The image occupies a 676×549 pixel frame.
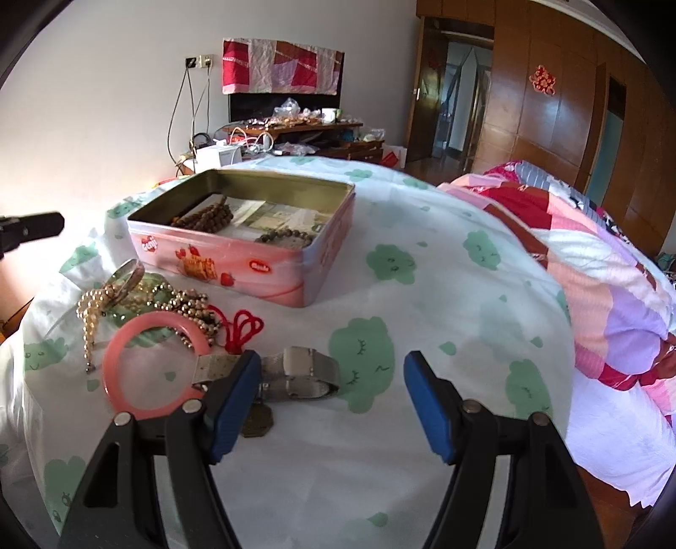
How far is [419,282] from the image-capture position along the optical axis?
0.686 ft

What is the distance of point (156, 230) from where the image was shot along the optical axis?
0.178m

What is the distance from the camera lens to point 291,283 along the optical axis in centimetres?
17.1

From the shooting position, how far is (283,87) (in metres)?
1.227

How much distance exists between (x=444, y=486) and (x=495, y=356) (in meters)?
0.099

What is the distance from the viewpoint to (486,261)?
0.792 ft

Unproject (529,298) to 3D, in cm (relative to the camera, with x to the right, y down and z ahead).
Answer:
(18.9, 1.0, 19.2)

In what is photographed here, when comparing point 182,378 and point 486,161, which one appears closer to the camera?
point 182,378

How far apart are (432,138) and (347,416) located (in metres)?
4.098

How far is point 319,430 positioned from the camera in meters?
0.117

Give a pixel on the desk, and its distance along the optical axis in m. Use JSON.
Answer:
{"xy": [423, 321], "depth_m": 0.178}

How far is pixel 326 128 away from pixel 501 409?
161.5 cm

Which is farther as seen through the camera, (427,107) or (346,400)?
(427,107)

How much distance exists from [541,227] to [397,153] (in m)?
2.388

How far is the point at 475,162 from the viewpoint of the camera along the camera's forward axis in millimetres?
2388

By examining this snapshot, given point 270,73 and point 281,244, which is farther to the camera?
point 270,73

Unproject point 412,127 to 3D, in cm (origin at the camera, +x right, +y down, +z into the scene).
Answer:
(99.7, -195.2, 260.1)

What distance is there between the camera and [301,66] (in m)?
1.207
